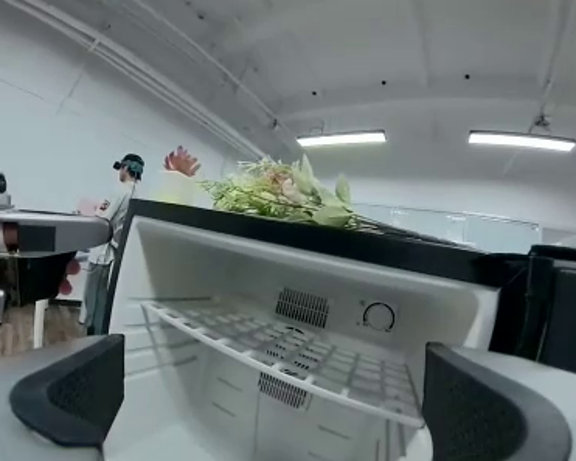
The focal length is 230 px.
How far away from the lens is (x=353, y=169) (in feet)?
14.818

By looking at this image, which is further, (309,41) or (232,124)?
(232,124)

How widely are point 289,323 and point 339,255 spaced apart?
261 millimetres

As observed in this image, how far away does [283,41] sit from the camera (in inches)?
104.91

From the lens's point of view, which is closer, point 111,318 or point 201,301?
point 111,318

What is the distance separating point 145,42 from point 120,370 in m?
3.712

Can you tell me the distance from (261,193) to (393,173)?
14.666ft

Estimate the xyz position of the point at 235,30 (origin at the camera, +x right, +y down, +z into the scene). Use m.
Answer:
(-0.657, -2.687, 2.541)

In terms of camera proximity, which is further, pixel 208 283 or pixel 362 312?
pixel 208 283

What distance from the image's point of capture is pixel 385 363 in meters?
0.292

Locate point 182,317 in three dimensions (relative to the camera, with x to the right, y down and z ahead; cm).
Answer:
(-14.2, 11.8, 28.8)

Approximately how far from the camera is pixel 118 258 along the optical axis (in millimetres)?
270

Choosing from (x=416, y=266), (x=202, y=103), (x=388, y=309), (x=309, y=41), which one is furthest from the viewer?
(x=202, y=103)

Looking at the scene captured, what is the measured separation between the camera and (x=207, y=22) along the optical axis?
2.418 meters

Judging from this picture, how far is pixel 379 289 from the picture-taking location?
0.346 m

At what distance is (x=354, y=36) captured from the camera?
239.9cm

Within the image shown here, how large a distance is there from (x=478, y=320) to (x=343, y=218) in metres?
0.144

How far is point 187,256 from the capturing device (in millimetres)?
359

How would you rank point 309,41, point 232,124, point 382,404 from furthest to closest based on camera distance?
point 232,124 > point 309,41 > point 382,404

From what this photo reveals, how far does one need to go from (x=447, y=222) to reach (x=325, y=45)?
3.291 metres

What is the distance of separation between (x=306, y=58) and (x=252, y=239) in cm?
366.9

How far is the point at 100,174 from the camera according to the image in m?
2.298

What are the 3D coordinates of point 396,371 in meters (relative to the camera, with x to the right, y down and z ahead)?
(0.144, 0.182, 0.265)
